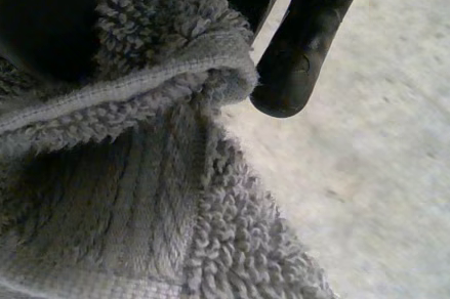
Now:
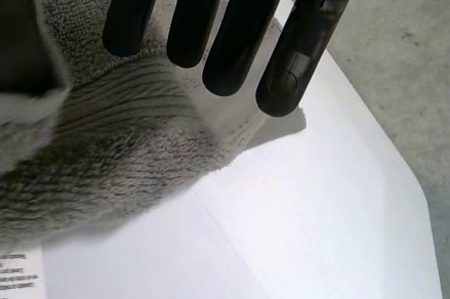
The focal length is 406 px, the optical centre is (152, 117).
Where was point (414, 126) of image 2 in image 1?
[363, 283]
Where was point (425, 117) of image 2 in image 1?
[370, 273]
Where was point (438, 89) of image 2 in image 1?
[374, 243]
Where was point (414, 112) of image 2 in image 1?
[358, 268]
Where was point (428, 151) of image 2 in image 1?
out of view
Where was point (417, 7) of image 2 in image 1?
[333, 167]
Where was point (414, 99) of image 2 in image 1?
[355, 255]
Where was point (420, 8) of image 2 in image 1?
[336, 168]
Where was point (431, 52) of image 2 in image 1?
[357, 208]
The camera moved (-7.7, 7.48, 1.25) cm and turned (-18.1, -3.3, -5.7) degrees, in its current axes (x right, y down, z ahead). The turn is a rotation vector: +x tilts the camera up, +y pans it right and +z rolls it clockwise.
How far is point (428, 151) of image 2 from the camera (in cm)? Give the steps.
In image 1: out of view, so can't triangulate
Depth by eye ≈ 65.5 cm
